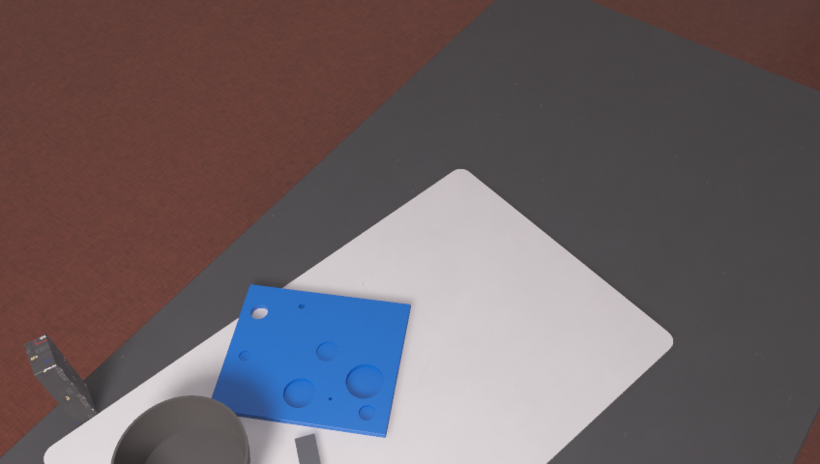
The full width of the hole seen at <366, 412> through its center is 1.9 centimetres.
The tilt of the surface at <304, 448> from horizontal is 0 deg.
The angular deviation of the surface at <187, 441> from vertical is 90 deg.
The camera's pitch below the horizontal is 53 deg.
